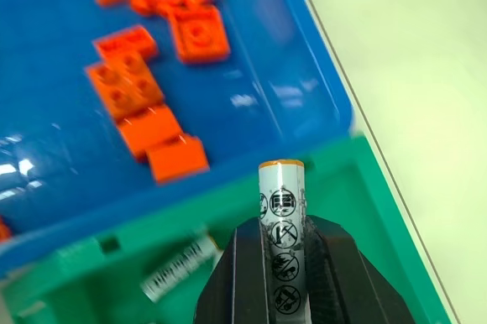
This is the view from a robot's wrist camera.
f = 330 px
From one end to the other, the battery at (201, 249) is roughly 4.8 cm.
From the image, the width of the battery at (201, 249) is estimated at 1.3 cm.
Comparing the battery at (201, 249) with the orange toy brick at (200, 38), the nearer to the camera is the battery.
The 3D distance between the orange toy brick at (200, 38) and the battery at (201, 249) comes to 13.7 cm.
